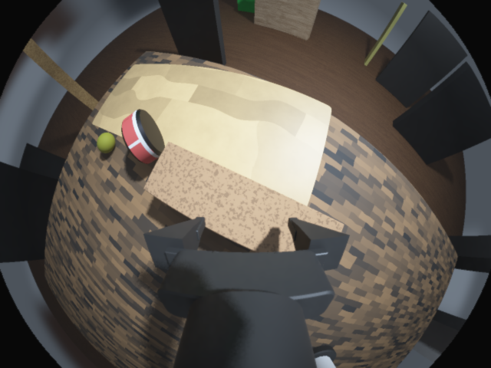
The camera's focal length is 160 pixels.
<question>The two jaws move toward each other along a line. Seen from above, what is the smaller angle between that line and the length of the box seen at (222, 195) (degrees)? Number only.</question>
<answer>25</answer>
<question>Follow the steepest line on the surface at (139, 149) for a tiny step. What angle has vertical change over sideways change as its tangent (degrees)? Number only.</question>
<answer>58</answer>
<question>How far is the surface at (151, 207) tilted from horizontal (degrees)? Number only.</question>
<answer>0</answer>
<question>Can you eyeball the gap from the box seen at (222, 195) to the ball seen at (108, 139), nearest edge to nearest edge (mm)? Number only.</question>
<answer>171</answer>
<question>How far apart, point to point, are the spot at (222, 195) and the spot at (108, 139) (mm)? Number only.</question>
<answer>268</answer>
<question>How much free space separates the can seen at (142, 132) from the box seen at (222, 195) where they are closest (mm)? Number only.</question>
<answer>31</answer>
